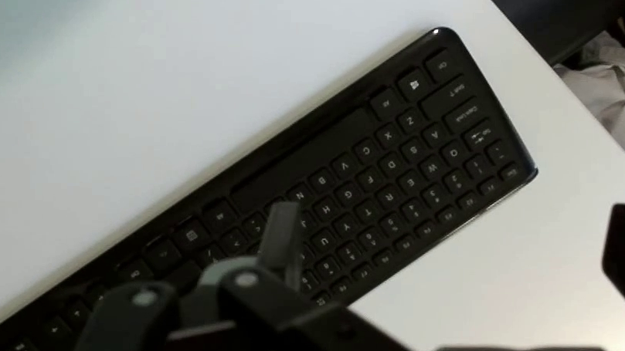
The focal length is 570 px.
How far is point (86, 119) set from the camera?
38.5 centimetres

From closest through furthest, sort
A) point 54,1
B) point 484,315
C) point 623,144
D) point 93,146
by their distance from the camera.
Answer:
point 54,1 < point 93,146 < point 484,315 < point 623,144

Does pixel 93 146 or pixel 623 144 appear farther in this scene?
pixel 623 144

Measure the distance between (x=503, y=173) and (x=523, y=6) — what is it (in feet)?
0.483

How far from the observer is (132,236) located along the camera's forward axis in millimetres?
399

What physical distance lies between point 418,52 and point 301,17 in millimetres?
84

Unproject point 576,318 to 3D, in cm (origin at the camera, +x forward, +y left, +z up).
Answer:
(47.9, -22.8, -12.4)

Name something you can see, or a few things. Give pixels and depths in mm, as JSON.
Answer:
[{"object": "keyboard", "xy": [377, 169], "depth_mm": 404}]

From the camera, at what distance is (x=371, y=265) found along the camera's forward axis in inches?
16.45

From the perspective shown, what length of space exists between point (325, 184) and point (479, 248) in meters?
0.143

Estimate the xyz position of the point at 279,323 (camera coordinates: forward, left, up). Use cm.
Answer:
(9.7, 0.6, -2.5)

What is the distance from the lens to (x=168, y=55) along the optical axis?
38.0 cm

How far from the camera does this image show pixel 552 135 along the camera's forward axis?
0.432 metres

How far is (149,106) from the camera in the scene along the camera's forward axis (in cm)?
38.7

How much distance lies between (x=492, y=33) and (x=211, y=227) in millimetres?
245

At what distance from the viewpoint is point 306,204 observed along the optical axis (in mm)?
401

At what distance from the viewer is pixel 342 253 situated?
410mm

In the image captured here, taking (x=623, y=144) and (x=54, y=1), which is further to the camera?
(x=623, y=144)
